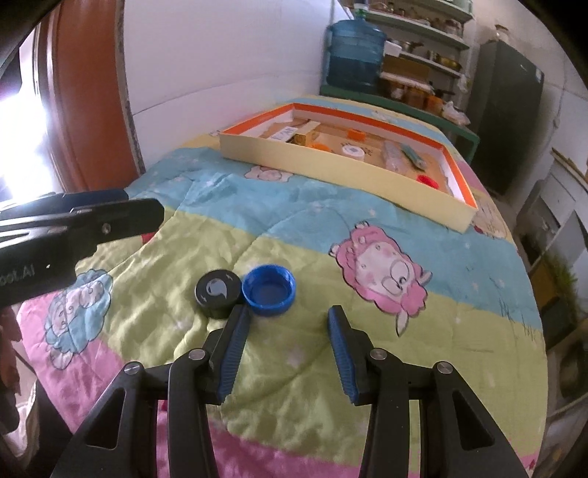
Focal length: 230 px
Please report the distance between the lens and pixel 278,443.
0.079 m.
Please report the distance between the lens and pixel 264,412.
0.090 m.
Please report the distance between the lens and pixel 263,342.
0.116 m.
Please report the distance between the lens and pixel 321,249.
0.164 m.
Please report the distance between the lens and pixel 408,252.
0.166 m.
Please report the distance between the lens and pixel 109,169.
0.199 m.
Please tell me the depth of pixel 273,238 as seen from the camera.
0.169 m.
